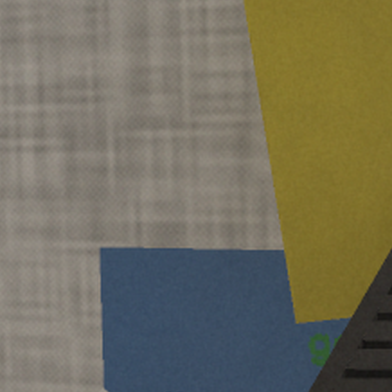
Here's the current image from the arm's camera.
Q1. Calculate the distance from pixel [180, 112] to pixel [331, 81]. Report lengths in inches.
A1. 3.1 inches

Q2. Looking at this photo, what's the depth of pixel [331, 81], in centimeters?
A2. 15.7 centimeters

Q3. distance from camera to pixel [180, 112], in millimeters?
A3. 231 millimeters

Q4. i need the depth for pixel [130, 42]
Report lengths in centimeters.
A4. 23.4 centimeters

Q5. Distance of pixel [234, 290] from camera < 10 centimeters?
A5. no

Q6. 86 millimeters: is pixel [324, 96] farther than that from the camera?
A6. yes

